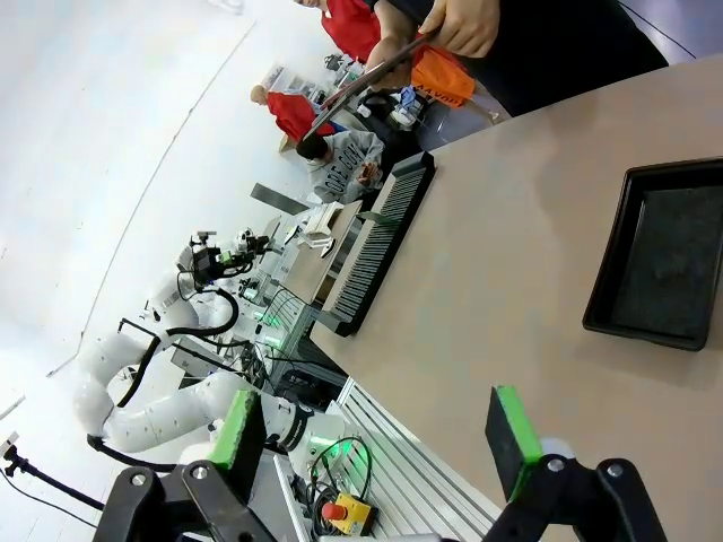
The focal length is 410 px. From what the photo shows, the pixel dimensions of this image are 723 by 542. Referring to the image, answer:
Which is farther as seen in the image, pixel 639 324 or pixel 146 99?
pixel 146 99

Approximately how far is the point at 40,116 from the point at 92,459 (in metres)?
4.352

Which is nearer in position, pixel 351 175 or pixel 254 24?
pixel 351 175

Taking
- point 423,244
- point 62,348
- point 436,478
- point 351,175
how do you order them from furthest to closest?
1. point 62,348
2. point 351,175
3. point 423,244
4. point 436,478

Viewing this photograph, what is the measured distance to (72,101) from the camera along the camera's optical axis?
4026mm

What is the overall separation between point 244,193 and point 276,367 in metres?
3.559

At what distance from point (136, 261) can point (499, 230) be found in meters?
5.109

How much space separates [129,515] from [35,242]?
5.815 meters

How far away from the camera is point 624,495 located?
76 mm

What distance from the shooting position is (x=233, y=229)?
5.057 metres

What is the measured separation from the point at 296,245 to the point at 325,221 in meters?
0.587

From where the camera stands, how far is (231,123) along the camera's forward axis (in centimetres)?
488.6

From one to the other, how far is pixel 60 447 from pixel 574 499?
4015 mm

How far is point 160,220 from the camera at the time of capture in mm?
4716

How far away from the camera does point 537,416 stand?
1.260ft

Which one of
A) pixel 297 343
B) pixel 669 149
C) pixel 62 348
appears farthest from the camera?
pixel 62 348

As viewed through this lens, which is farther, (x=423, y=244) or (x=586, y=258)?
(x=423, y=244)

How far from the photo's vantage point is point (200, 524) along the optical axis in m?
0.096

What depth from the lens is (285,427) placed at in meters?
0.977

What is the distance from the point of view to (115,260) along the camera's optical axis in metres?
4.539

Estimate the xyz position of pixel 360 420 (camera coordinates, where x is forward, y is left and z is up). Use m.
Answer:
(1.013, 0.006, -0.366)

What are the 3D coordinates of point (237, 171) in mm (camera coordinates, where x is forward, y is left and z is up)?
(4993, 1634, 1420)

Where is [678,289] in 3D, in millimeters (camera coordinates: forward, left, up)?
(286, -283, -9)
